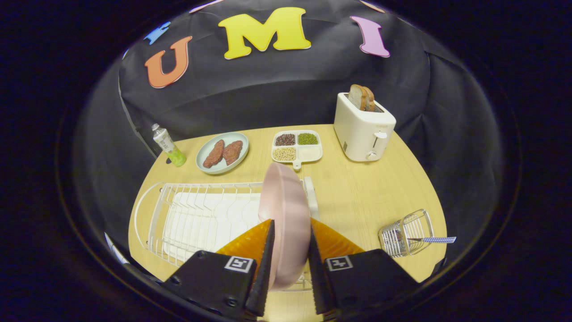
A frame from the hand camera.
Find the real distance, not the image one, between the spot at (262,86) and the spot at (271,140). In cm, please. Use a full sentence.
Measured point to point, the spot at (262,86) and the spot at (271,140) are 25.1 cm apart.
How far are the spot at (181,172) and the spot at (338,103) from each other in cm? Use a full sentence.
The spot at (338,103) lies at a distance from the spot at (181,172) of about 63.0 cm.
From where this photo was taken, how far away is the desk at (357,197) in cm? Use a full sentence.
The range from the camera to the desk at (357,197) is 31.9 cm.
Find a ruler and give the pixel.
I don't see any ruler in this image.
